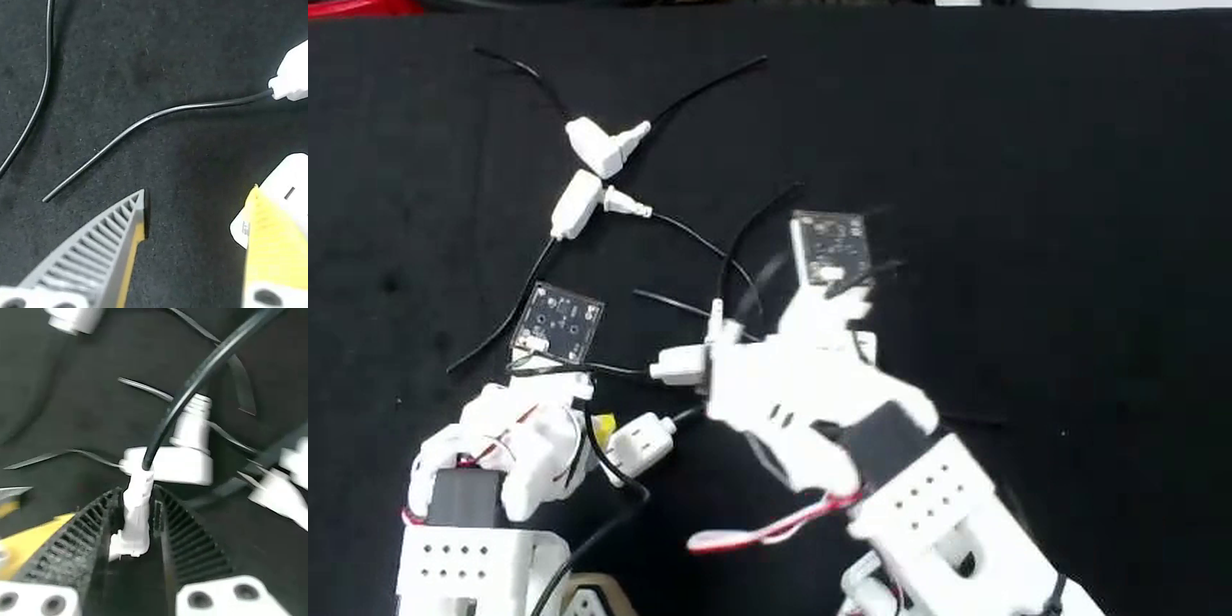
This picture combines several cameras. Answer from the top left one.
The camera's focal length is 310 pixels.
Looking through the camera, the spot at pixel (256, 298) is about 3.1 inches away.
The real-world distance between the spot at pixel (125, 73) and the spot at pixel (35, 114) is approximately 2.2 inches.
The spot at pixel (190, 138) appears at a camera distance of 6.3 inches.
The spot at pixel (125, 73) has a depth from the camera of 6.6 inches.
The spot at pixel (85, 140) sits 6.7 inches from the camera.
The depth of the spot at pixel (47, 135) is 6.9 inches.
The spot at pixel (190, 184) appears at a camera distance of 6.3 inches.
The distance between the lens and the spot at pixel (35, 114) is 6.8 inches.
